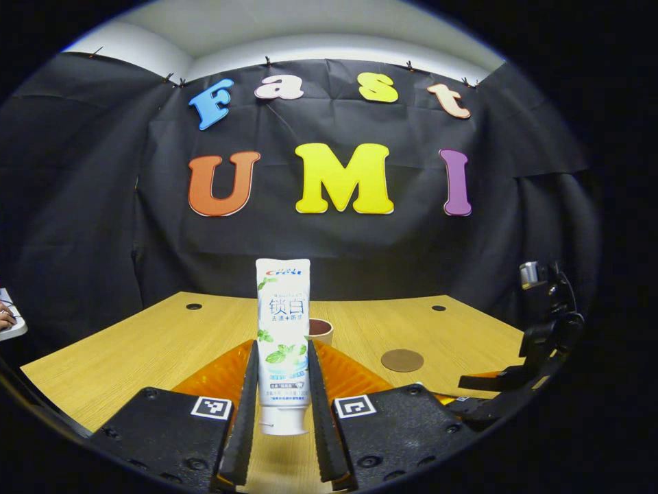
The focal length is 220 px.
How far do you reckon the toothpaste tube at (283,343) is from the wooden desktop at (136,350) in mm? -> about 443 millimeters
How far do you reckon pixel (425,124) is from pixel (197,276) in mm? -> about 1155 millimeters
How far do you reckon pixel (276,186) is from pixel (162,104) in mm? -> about 786 millimeters
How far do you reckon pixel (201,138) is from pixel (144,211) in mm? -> about 410 millimeters
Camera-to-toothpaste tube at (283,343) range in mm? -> about 113 millimeters
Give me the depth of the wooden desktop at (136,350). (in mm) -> about 275 millimeters
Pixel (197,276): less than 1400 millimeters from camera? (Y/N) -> Y
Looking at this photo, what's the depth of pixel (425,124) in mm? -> about 728 millimeters
